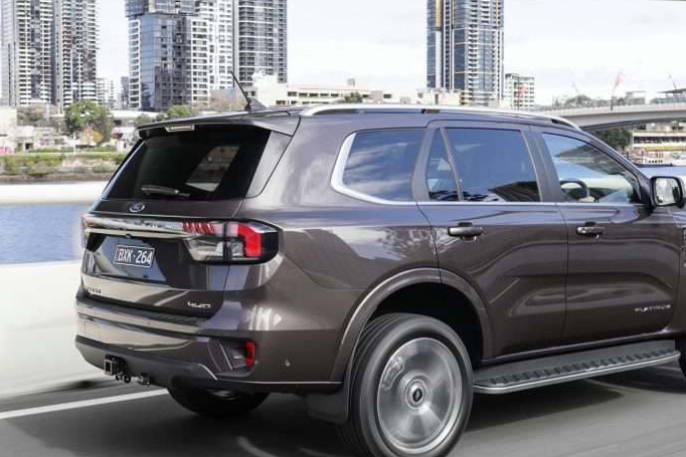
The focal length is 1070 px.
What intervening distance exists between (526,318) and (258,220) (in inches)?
64.4

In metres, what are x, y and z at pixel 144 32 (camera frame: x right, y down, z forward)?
(-13.77, -13.62, 74.87)

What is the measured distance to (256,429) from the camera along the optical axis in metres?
5.90

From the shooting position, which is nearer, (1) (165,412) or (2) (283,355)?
(2) (283,355)

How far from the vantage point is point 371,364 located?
4.82 m

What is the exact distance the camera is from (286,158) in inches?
190

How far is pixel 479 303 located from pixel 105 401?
2549 millimetres

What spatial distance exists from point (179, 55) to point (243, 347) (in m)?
53.8

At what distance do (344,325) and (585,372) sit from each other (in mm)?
1596

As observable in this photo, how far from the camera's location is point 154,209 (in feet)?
16.4

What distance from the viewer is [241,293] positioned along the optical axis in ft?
15.1

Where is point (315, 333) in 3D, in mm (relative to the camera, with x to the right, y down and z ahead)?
(-119, 459, 4687)

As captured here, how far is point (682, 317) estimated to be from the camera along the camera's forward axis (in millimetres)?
6332

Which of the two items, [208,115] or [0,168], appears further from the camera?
[0,168]

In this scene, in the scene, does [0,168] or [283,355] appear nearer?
[283,355]

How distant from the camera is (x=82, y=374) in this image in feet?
23.0

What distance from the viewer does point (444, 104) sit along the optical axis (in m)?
5.64

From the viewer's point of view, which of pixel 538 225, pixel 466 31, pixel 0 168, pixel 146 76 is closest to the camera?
pixel 538 225

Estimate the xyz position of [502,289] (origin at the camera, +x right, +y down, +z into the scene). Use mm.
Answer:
(802, 309, 5370)

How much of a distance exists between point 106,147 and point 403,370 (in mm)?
22606

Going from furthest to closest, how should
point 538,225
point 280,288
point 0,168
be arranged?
point 0,168 > point 538,225 > point 280,288

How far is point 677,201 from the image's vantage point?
6.22 m

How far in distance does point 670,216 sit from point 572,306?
104 centimetres
